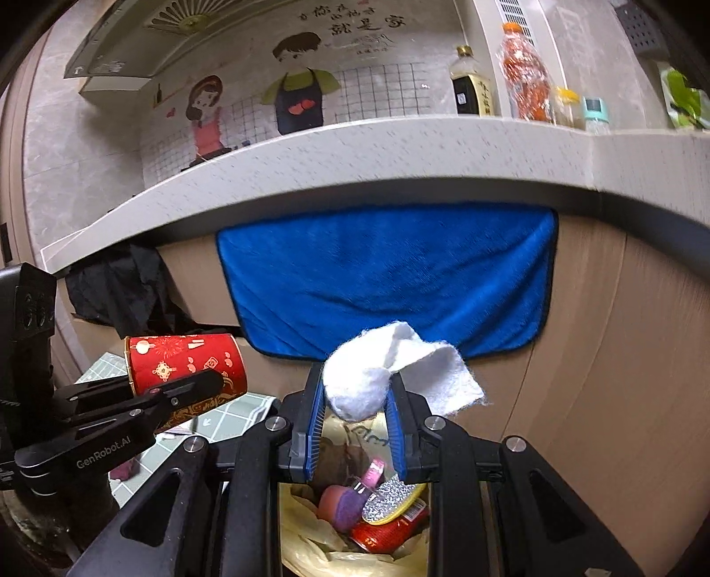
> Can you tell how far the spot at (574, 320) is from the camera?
9.0 inches
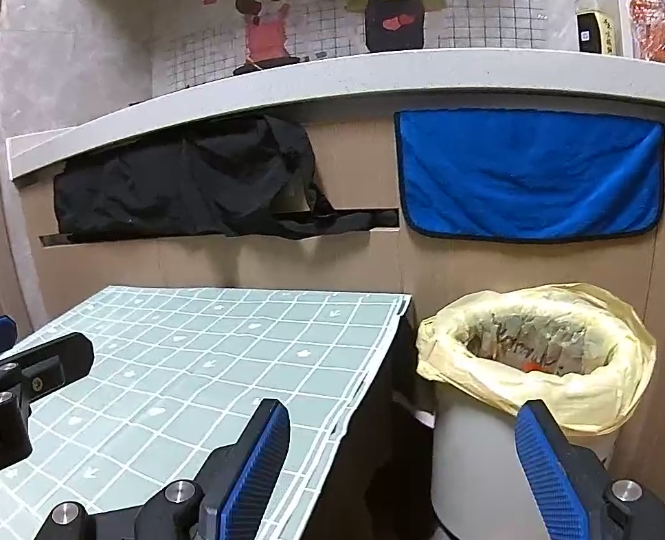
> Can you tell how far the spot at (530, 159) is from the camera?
18.8 inches
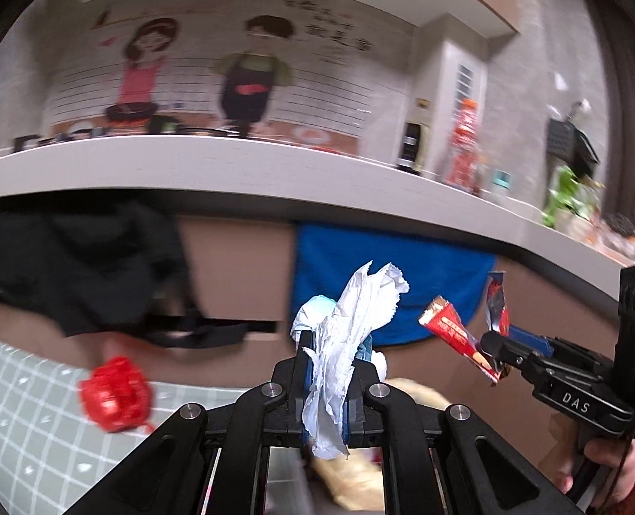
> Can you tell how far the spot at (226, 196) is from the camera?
10.2 inches
